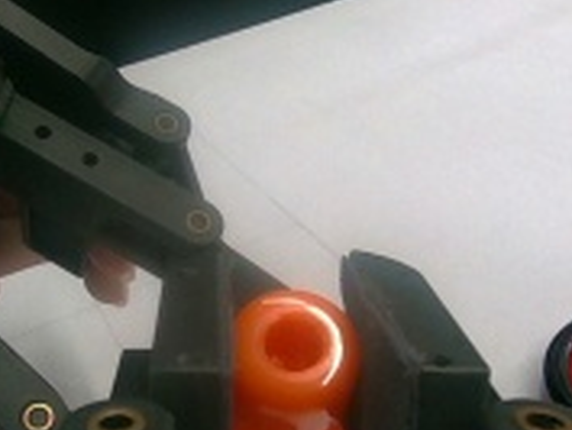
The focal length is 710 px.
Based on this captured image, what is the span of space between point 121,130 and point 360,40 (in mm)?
360

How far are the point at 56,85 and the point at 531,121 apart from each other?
27.7 centimetres

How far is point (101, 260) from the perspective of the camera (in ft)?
0.49

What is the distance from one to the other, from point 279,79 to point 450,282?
0.22 meters

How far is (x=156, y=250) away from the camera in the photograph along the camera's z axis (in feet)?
0.43

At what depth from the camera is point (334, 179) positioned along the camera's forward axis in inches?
13.10

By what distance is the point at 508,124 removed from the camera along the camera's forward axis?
0.36 m

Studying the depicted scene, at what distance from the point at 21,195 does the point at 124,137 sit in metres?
0.02

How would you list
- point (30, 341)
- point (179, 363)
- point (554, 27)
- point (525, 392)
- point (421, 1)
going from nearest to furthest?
point (179, 363), point (525, 392), point (30, 341), point (554, 27), point (421, 1)

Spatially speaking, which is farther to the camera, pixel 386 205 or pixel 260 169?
pixel 260 169

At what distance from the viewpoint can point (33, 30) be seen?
0.13m

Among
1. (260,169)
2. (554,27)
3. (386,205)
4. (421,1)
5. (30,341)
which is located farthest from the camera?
(421,1)

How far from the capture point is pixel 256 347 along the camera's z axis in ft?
0.27

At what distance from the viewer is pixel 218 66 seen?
0.47 metres

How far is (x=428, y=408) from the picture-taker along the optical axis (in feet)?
0.22

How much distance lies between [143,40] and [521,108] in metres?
0.32

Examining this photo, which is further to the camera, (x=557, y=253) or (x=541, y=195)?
(x=541, y=195)

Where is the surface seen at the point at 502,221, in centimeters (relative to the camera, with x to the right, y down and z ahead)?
(8.6, 0.3, 29.0)

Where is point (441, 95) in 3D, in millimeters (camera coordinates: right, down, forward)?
(82, -63, 393)

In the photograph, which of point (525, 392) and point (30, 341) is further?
point (30, 341)

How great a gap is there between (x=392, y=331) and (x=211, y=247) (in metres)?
0.06

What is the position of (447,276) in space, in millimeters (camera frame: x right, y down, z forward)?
(59, 23, 264)

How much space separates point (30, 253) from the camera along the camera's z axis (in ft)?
0.56
